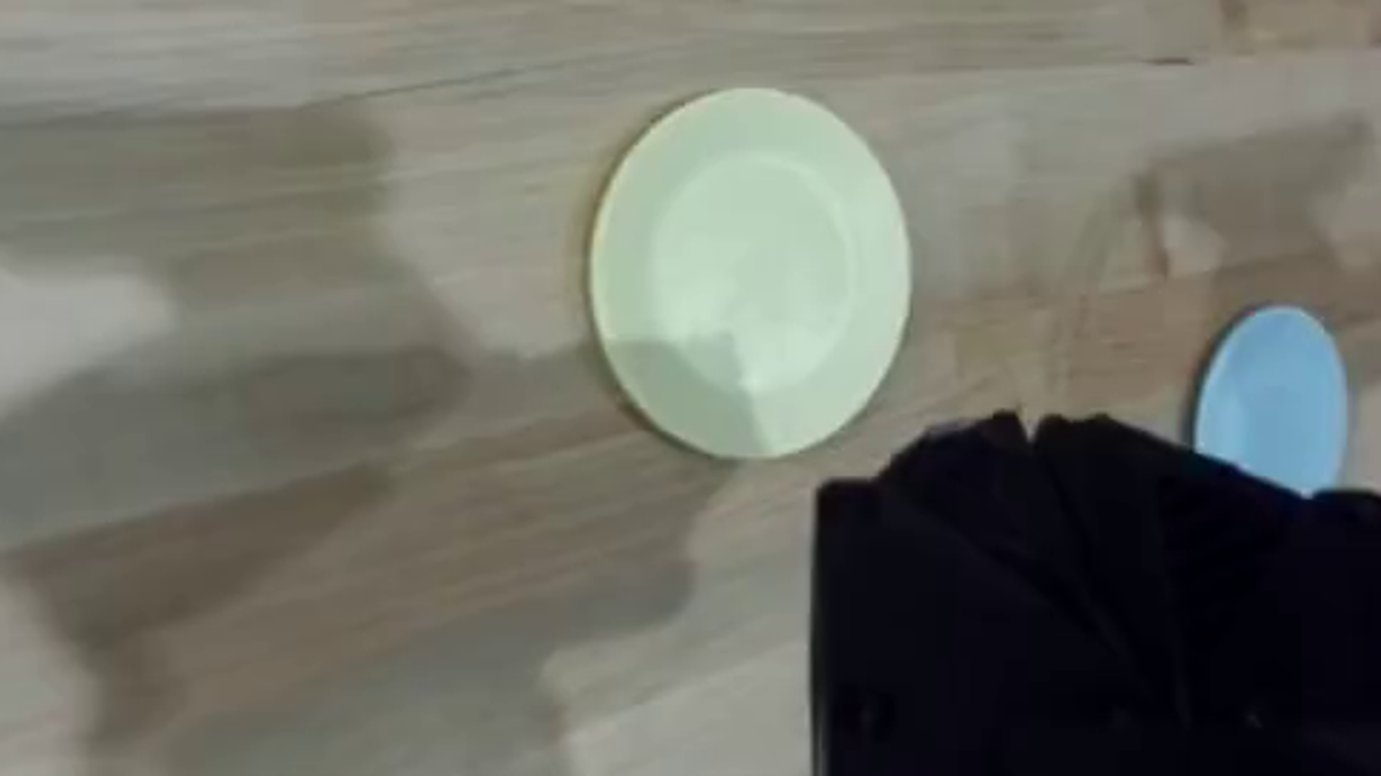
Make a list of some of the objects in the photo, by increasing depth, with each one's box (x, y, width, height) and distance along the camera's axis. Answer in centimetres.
1. pale yellow plate: [591, 88, 319, 371], 32.8 cm
2. light blue plate: [1193, 305, 157, 191], 48.1 cm

